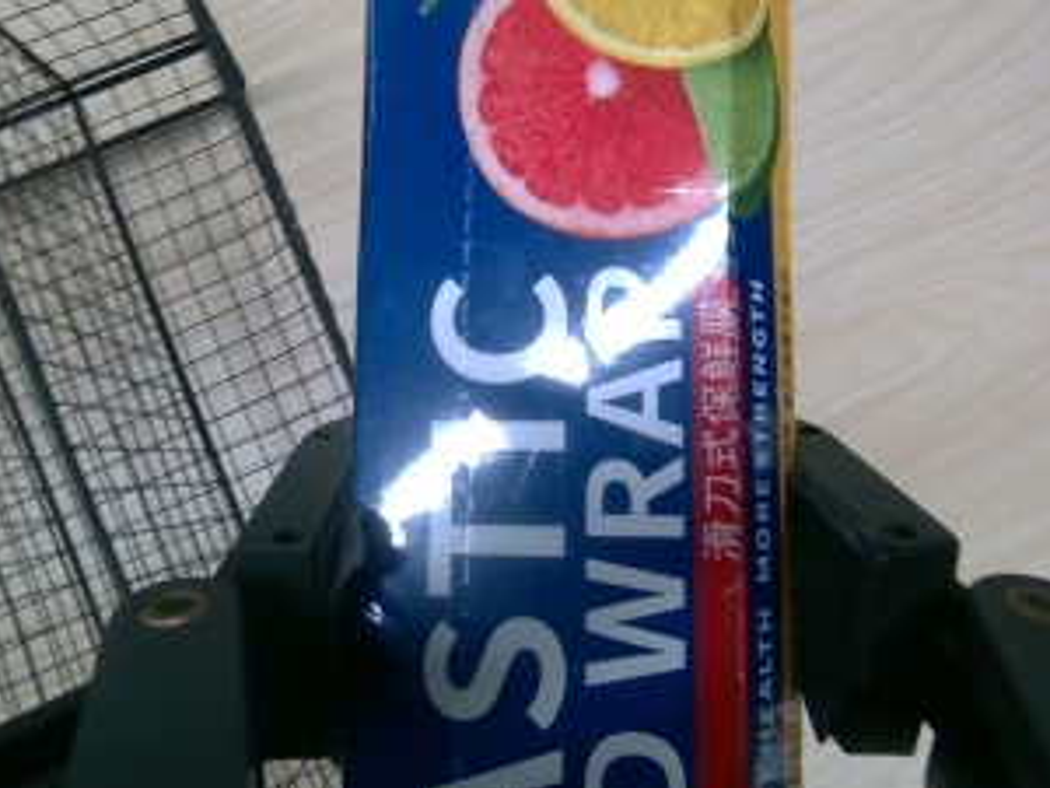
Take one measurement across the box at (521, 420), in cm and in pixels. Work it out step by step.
True span ≈ 4.6 cm
Endpoints: (358, 420), (789, 420)
Span in pixels = 789 - 358 = 431 px
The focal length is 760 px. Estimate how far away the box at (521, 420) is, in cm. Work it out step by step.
Distance from the camera = focal length × true span / span in pixels = 760 × 4.6 / 431 = 8.1 cm
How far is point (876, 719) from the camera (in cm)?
7.5
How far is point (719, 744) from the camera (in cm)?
7.5
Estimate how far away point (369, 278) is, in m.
0.08
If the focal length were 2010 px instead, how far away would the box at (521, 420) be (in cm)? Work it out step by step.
Distance from the camera = focal length × true span / span in pixels = 2010 × 4.6 / 431 = 21.5 cm
